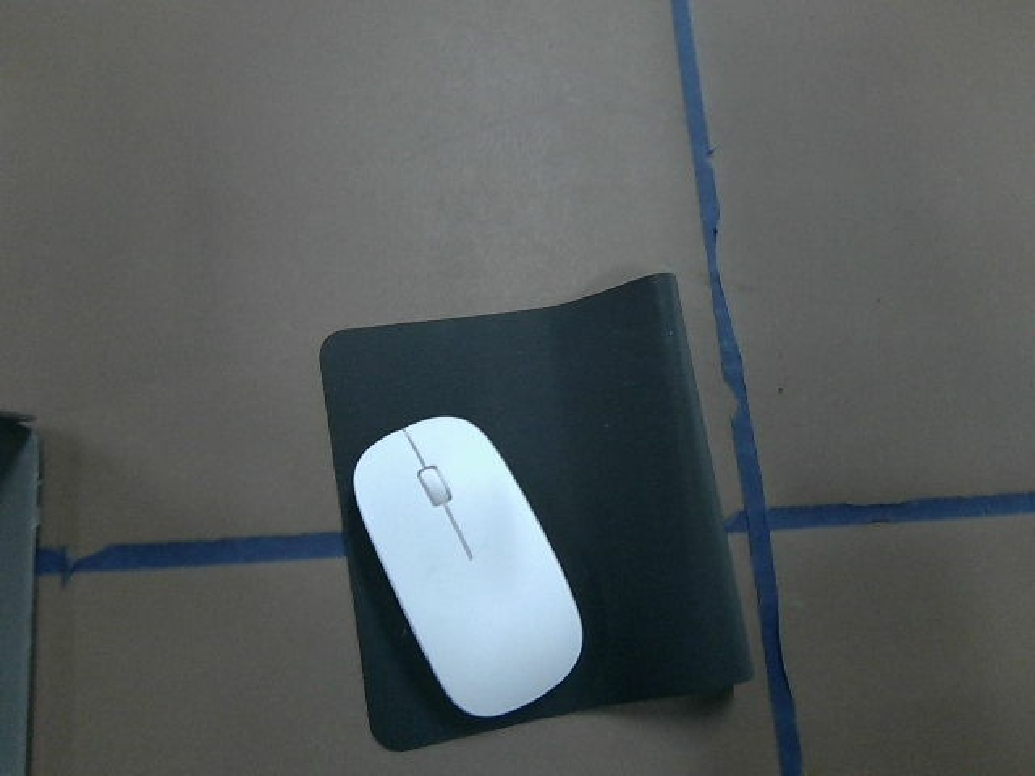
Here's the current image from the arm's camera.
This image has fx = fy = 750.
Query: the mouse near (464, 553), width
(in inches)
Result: 2.3 inches or so.
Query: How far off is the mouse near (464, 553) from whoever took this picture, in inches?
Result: The camera is 10.8 inches from the mouse near (464, 553).
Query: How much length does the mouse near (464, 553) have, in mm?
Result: Looks like 111 millimetres.
